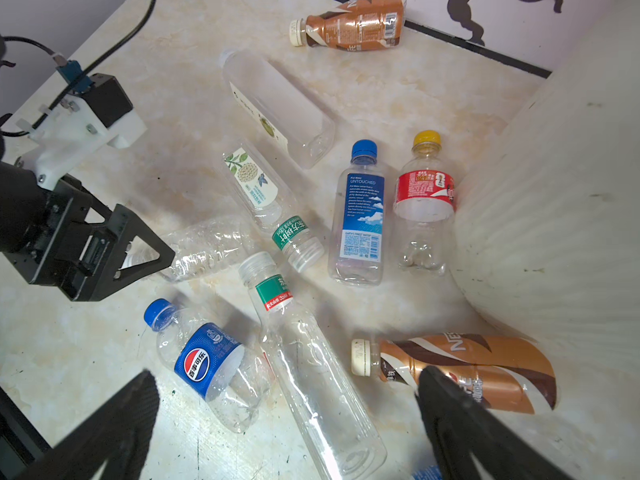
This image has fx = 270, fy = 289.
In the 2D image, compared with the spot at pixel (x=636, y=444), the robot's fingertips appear higher.
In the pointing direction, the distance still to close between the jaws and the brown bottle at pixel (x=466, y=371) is 93mm.
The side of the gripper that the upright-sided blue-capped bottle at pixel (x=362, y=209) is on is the right.
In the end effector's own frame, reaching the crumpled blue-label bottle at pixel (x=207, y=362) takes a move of 73mm to the left, 132mm down and 113mm forward.
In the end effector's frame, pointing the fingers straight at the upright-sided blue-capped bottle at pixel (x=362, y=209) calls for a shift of 84mm to the right and 24mm down.
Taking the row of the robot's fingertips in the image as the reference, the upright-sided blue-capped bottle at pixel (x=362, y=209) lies above it.
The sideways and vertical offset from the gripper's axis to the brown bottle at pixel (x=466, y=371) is 158mm to the right and 120mm down.
